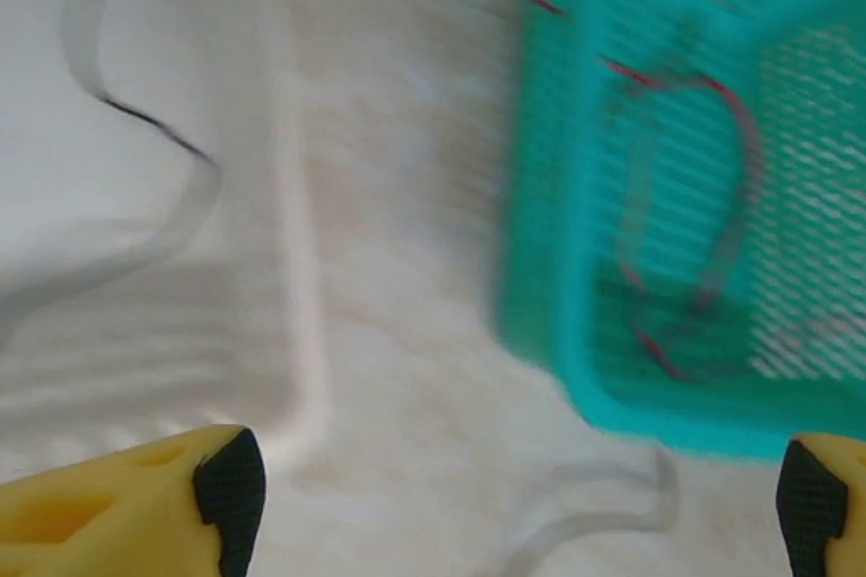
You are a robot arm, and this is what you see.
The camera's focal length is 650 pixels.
If the white basket at [206, 336] were pushed sideways toward the image's nearest edge, would it go right or left?
Answer:
left
Suppose the white basket at [206, 336] gets nudged to the left in the picture; would it end up more centred?
Answer:
no
